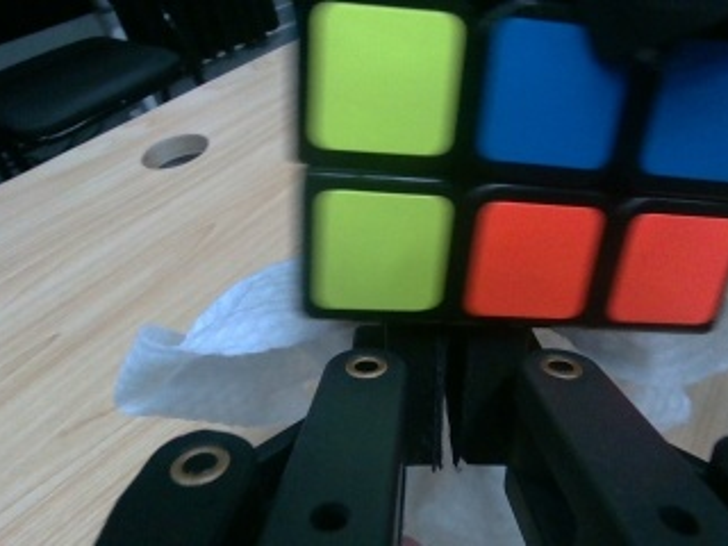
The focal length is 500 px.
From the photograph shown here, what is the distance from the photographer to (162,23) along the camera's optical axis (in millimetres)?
1071

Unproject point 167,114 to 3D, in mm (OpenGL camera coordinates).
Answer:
(-166, 134, -426)

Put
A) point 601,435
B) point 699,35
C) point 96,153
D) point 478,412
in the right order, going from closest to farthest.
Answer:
point 699,35 < point 601,435 < point 478,412 < point 96,153

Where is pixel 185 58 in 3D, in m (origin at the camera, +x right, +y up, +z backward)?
(-0.387, 0.467, -1.088)

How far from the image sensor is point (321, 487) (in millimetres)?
60

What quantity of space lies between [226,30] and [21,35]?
678mm

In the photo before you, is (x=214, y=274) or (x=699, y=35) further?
(x=214, y=274)

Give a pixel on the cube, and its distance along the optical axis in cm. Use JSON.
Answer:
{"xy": [522, 171], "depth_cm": 4.7}

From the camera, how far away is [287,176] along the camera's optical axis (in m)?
0.327

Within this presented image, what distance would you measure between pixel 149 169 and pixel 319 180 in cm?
35.3

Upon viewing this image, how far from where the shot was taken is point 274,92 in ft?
1.407

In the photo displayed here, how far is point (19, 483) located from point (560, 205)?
8.95 inches

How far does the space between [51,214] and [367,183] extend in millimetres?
355

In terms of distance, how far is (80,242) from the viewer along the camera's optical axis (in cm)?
30.7

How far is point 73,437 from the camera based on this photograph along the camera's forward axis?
0.674 feet

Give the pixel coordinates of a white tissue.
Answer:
(237, 351)

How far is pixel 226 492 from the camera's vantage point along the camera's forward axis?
63 millimetres

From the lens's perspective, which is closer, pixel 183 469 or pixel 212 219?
pixel 183 469

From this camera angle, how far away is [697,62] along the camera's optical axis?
1.68 inches
